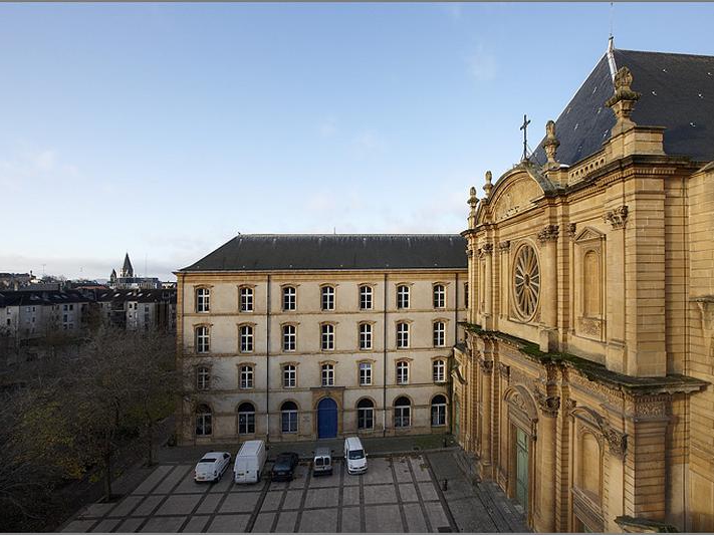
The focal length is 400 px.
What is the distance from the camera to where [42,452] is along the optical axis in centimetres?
1407

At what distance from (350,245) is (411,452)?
44.4 ft

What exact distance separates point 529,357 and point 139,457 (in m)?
21.5

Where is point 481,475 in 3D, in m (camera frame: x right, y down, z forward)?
(5.92, 9.88, 18.94)

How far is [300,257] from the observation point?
26593 mm

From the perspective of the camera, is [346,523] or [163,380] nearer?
[346,523]

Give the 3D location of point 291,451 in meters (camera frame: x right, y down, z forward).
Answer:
(-3.78, 10.70, 23.50)

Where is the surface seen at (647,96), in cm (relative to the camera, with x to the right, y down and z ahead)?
(990, -581, 1344)

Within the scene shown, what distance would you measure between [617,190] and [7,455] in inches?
733

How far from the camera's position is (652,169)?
1014 centimetres

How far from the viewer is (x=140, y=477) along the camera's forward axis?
20419mm

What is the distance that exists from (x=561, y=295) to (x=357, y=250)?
15.9m

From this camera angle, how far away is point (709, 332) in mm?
9791

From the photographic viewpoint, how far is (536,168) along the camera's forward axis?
587 inches

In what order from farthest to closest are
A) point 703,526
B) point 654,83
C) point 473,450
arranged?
1. point 473,450
2. point 654,83
3. point 703,526

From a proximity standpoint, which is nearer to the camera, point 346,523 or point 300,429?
point 346,523

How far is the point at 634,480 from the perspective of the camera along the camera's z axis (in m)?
9.97

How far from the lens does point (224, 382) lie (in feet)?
82.6

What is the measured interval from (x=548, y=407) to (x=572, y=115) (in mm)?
12461

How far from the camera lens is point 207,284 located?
82.8 feet

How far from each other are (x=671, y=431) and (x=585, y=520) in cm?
404

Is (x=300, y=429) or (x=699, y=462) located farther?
(x=300, y=429)

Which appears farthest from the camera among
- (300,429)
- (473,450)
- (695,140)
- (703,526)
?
(300,429)
